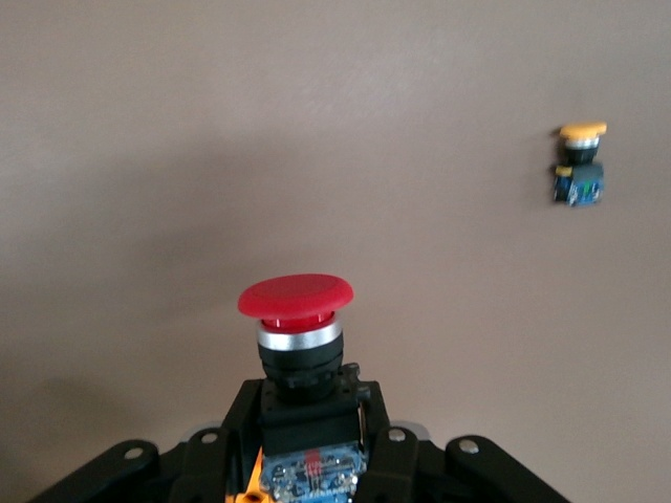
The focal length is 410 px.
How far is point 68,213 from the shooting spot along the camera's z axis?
14.89 inches

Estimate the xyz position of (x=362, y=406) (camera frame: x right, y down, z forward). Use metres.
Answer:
(0.009, 0.054, 0.144)

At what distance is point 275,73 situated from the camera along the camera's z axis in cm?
36.0

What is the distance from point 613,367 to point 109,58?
0.645 m

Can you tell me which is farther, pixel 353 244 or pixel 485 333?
pixel 485 333

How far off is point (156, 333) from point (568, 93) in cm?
48.2

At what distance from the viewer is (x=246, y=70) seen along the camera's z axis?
1.170ft

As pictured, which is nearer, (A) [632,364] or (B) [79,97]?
(B) [79,97]

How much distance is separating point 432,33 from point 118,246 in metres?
0.356

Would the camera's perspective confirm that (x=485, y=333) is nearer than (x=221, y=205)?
No

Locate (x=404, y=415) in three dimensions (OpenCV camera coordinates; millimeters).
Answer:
(81, 198, 493)

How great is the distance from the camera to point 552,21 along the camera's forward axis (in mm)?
370

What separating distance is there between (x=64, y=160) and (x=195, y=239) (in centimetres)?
13.3

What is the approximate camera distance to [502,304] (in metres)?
0.459

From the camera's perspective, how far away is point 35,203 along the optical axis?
14.67 inches

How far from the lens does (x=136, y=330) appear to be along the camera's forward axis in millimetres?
423

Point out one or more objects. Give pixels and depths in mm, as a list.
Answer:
- similar orange-capped switch (580, 162): 391 mm

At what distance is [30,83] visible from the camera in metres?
0.342
